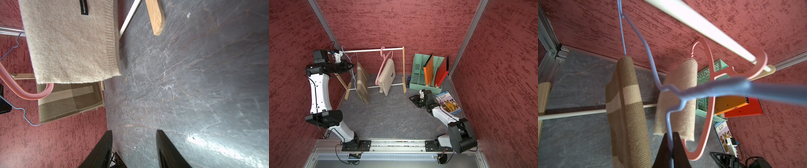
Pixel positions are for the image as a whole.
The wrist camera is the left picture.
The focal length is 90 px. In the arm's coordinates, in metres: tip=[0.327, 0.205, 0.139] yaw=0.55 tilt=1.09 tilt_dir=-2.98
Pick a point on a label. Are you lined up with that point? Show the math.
Label: pixel (84, 7)
Spot straight below the gripper: (199, 111)
Offset right in the image ≈ -0.235 m
Offset up in the image ≈ 0.221 m
Image right, in the arm's axes = (cos(yaw), sin(yaw)) = (cos(0.55), sin(0.55)) = (0.853, 0.523)
Image up, in the arm's axes = (-sin(yaw), cos(yaw)) = (-0.523, 0.853)
Move = offset right × image right + offset up × image up = -0.235 × (0.853, 0.523) + 0.221 × (-0.523, 0.853) = (-0.316, 0.066) m
Target = tip + move = (0.327, 0.205) + (-0.316, 0.066) = (0.011, 0.271) m
Length of the move = √((-0.316)² + 0.066²) = 0.323 m
Lined up (within 0.02 m)? 0.323 ≥ 0.02, so no
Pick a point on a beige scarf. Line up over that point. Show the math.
Beige scarf: pixel (69, 43)
Spot straight below the gripper: (199, 111)
Offset right in the image ≈ -0.244 m
Offset up in the image ≈ 0.128 m
Image right, in the arm's axes = (cos(yaw), sin(yaw)) = (cos(0.55), sin(0.55)) = (0.853, 0.523)
Image up, in the arm's axes = (-sin(yaw), cos(yaw)) = (-0.523, 0.853)
Move = offset right × image right + offset up × image up = -0.244 × (0.853, 0.523) + 0.128 × (-0.523, 0.853) = (-0.275, -0.018) m
Target = tip + move = (0.327, 0.205) + (-0.275, -0.018) = (0.052, 0.187) m
Length of the move = √((-0.275)² + (-0.018)²) = 0.276 m
Lined up before moving (within 0.02 m)? 0.276 ≥ 0.02, so no
